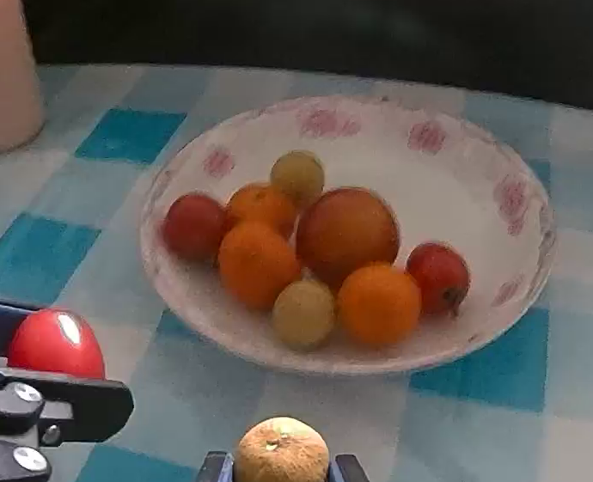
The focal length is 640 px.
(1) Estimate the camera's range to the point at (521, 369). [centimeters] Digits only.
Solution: 25.0
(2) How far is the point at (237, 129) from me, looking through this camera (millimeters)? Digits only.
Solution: 335
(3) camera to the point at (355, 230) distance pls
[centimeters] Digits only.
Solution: 25.5
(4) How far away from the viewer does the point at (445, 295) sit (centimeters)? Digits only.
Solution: 24.8
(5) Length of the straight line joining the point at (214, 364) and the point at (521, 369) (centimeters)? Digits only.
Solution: 12.8
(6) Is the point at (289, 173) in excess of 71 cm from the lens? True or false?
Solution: false
